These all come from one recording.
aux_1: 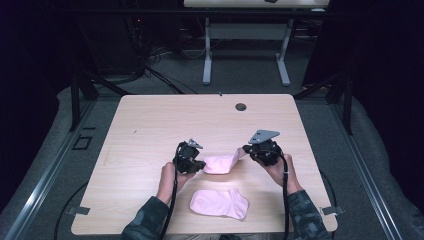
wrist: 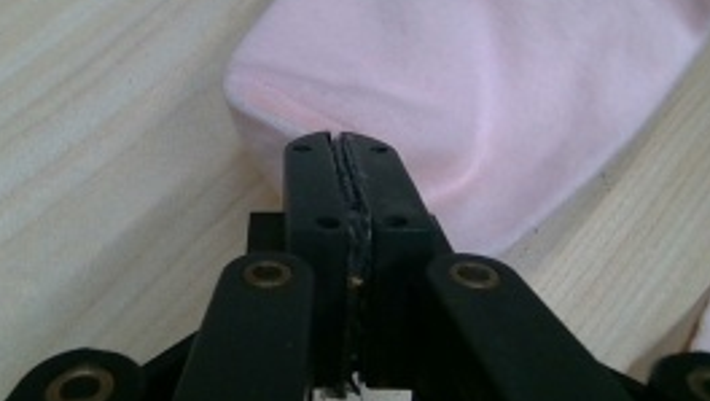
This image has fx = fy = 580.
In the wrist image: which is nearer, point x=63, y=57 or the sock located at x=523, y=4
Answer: Point x=63, y=57
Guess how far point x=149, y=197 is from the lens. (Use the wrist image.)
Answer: 129 mm
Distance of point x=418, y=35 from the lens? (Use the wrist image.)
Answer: 147 mm
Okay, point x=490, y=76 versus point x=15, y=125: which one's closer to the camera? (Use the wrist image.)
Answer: Point x=15, y=125
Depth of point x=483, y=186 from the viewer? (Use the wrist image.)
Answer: 140 mm
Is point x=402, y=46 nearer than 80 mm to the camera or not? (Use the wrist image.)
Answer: No
